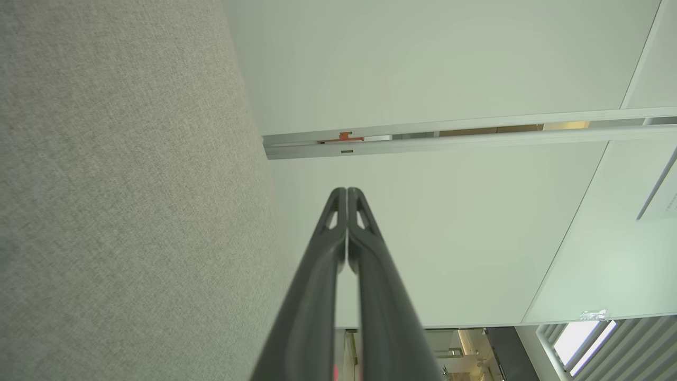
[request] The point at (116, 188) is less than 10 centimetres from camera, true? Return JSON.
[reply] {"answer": false}
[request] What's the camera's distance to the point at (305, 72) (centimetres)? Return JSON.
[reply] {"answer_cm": 65.9}
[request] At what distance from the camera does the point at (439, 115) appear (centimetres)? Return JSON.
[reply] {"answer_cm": 69.8}
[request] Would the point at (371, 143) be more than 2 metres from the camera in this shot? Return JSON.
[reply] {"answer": false}
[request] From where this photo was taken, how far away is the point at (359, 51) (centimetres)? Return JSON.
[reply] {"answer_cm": 62.6}
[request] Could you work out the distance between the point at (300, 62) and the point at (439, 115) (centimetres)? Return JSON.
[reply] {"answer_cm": 39.0}
